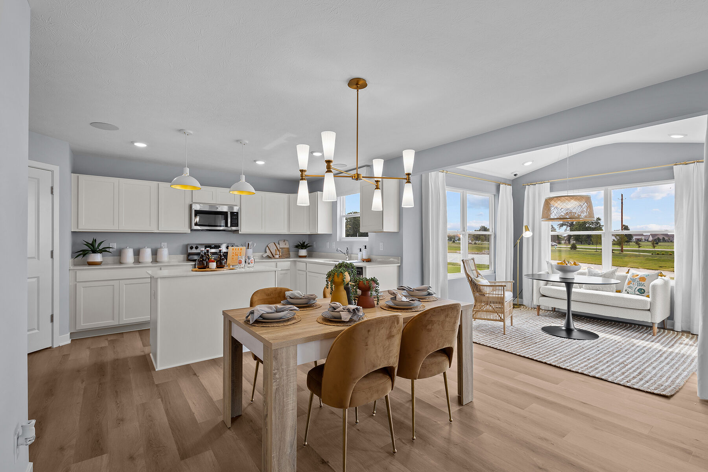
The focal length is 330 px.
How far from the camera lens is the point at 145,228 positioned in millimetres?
4941

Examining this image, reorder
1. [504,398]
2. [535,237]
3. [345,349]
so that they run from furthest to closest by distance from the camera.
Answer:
[535,237] → [504,398] → [345,349]

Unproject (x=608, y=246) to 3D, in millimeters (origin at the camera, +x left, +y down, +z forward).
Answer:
(-4202, 166, 5512)

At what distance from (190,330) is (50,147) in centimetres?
281

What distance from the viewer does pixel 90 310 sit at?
4312 millimetres

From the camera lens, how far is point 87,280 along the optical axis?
429 centimetres

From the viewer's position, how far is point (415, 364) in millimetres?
2135

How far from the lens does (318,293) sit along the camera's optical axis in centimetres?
545

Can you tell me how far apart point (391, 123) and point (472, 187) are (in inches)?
123

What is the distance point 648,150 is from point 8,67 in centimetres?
687

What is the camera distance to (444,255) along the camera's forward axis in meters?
4.91

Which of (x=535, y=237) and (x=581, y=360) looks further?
(x=535, y=237)

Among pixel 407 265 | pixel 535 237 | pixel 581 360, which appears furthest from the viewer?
pixel 535 237

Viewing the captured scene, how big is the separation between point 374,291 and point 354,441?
3.23ft

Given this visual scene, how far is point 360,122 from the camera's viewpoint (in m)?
3.39

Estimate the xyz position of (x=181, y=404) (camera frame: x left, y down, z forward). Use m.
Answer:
(1.35, 1.32, 2.61)

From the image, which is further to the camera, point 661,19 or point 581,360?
point 581,360

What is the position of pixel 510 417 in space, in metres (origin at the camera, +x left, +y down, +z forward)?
(-1.13, 1.32, 2.41)

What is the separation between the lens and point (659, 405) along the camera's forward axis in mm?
2615

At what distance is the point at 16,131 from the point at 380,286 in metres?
3.77

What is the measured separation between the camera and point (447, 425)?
2316mm

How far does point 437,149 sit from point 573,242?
3504 millimetres

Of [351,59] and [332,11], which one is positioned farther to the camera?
[351,59]
